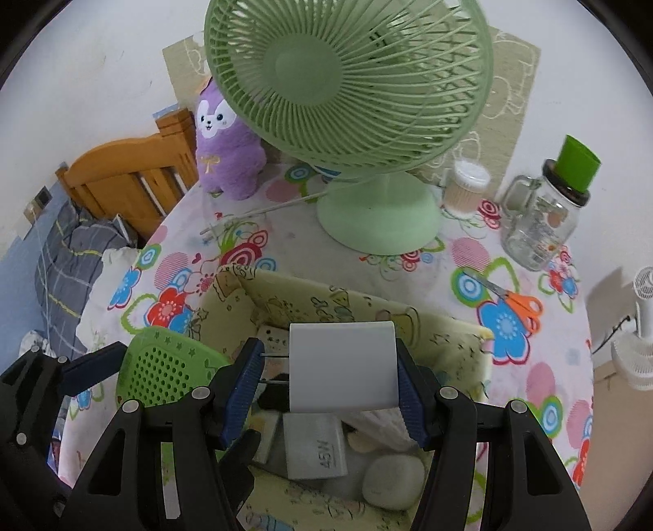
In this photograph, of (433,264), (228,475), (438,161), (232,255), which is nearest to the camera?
(228,475)

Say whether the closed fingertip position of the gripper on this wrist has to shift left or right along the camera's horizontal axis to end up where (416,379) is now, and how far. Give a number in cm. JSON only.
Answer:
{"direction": "right", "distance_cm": 3.3}

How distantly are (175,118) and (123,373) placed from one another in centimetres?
44.5

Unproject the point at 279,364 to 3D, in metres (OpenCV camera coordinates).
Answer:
(-0.039, 0.072, 0.205)

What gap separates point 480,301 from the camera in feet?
0.821

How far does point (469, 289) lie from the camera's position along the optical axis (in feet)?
0.853

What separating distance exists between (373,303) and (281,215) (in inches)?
9.41

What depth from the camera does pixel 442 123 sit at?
0.125m

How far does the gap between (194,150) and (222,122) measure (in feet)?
0.544

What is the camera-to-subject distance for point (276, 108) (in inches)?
5.79

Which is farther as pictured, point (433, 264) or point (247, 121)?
point (433, 264)

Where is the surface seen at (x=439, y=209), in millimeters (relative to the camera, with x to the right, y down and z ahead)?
(168, -102, 330)

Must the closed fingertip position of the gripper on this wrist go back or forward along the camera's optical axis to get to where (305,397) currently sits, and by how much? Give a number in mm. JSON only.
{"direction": "back", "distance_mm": 37}

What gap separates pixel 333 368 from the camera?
9.7cm

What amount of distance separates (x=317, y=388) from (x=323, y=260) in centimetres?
21.3

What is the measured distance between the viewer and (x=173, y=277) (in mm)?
302

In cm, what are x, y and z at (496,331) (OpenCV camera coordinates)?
(19.0, 5.7, 22.8)

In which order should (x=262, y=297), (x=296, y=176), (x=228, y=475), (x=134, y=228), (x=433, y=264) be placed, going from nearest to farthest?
(x=228, y=475), (x=262, y=297), (x=433, y=264), (x=296, y=176), (x=134, y=228)

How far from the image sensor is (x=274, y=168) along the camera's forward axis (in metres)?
0.419

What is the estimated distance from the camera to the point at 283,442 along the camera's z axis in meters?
0.174

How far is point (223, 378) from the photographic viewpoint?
0.083m

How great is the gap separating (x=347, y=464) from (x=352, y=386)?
0.441 feet

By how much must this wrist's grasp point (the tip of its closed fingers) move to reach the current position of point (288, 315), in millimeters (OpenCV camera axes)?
(-30, -7, 71)

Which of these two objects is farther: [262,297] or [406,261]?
[406,261]

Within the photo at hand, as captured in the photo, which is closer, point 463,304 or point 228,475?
point 228,475

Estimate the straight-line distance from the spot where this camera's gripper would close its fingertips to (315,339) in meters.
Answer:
0.030

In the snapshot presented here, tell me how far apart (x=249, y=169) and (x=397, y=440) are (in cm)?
38.0
